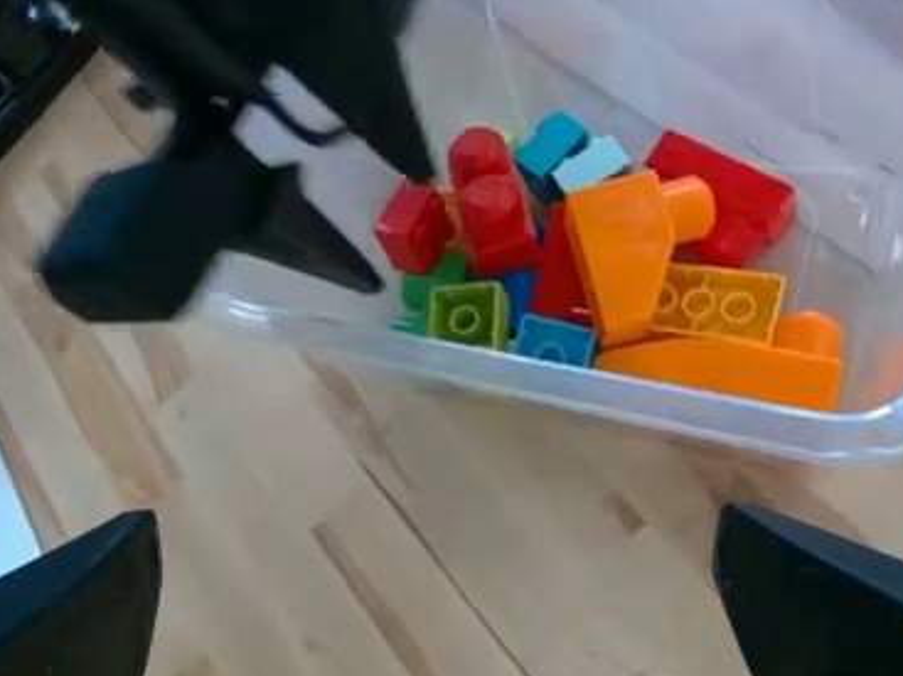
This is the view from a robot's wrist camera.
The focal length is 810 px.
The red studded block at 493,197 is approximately 0.03 m in width.
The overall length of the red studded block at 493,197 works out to 0.07 m.
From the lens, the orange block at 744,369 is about 0.31 m away.
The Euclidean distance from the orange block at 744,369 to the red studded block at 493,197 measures 0.13 m.
